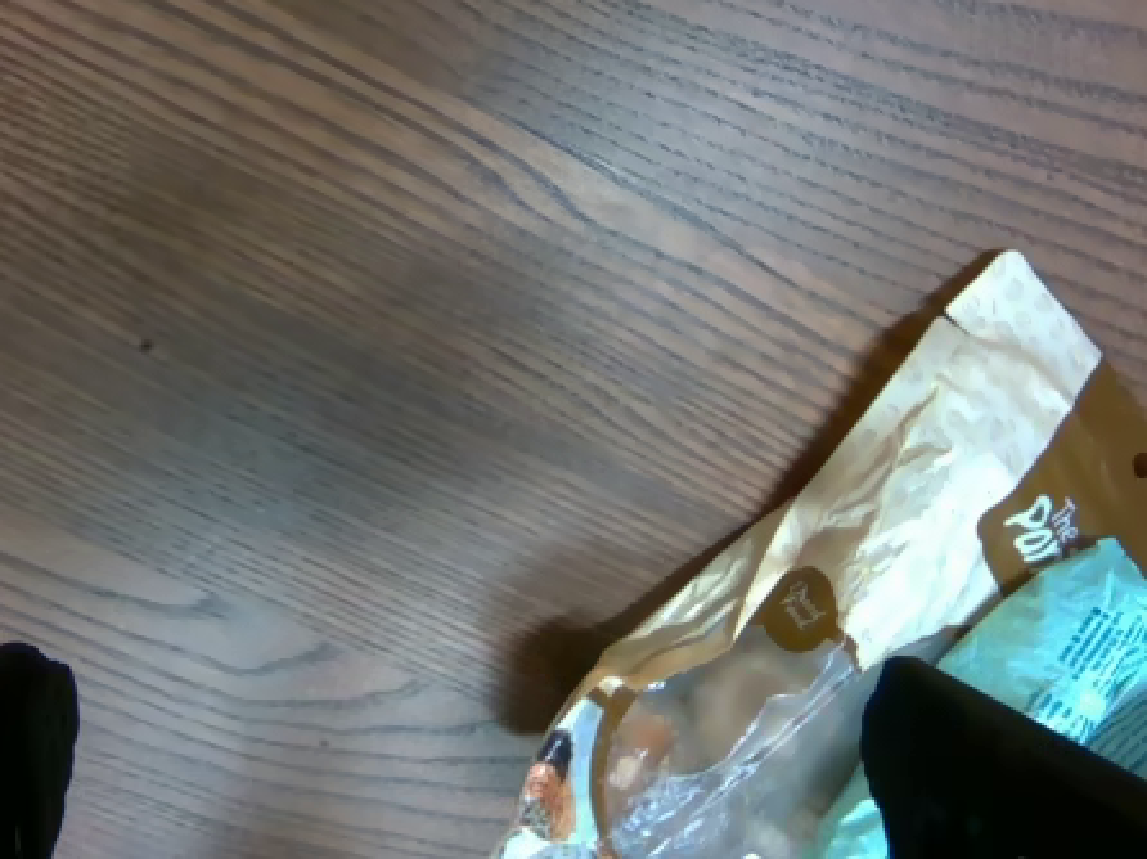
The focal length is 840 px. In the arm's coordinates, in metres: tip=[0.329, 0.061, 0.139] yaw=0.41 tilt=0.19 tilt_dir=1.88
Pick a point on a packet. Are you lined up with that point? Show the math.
Packet: pixel (999, 464)
Where the gripper would land: (445, 381)
Offset right in the picture ≈ 0.147 m
Offset up in the picture ≈ -0.015 m
Picture right, in the arm's axes = (cos(yaw), sin(yaw)) = (cos(0.41), sin(0.41)) = (0.917, 0.399)
Picture up, in the arm's axes = (-sin(yaw), cos(yaw)) = (-0.399, 0.917)
Move = offset right * picture right + offset up * picture up = 0.147 * (0.917, 0.399) + (-0.015) * (-0.399, 0.917) = (0.141, 0.045) m
Target = tip + move = (0.329, 0.061) + (0.141, 0.045) = (0.470, 0.106) m
Distance to move = sqrt(0.141^2 + 0.045^2) = 0.148 m
Lined up (within 0.02 m)? 0.148 >= 0.02, so no
